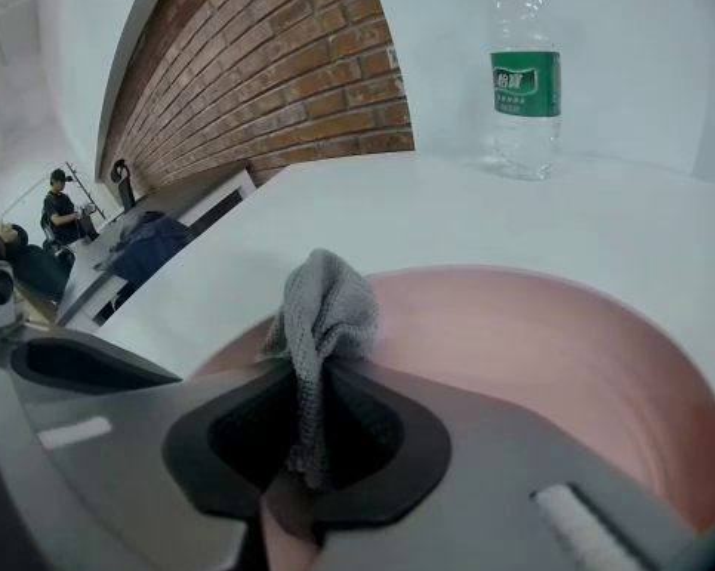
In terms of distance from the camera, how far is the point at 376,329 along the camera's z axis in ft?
0.397

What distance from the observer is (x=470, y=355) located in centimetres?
10.2

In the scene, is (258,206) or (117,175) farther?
(117,175)

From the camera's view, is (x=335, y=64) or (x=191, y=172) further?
(x=191, y=172)

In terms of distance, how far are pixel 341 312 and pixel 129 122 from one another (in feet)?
5.921

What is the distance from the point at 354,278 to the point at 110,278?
712 mm

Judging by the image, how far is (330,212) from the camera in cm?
23.6

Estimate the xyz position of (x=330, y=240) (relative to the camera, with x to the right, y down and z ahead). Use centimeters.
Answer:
(-2.4, -4.2, 20.3)

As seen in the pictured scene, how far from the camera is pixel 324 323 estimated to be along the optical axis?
0.348 ft

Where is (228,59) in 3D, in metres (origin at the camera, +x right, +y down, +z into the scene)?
(-0.344, -0.643, 0.371)

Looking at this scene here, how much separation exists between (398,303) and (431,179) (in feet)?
0.606

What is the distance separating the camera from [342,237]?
0.202 meters

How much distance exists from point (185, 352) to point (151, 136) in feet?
4.772

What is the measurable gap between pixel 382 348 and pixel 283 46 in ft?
2.147

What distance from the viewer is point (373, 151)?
504 mm

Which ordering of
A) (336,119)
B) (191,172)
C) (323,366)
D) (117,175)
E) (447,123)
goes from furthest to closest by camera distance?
(117,175)
(191,172)
(336,119)
(447,123)
(323,366)

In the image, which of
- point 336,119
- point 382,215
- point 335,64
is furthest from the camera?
point 336,119

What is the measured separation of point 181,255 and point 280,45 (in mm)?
547

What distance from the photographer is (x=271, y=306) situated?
0.544 feet

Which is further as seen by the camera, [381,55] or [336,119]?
[336,119]

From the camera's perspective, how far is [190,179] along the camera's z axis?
778mm

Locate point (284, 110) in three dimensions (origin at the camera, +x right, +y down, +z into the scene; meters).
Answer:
(-0.185, -0.481, 0.476)

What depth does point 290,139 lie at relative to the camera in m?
0.550
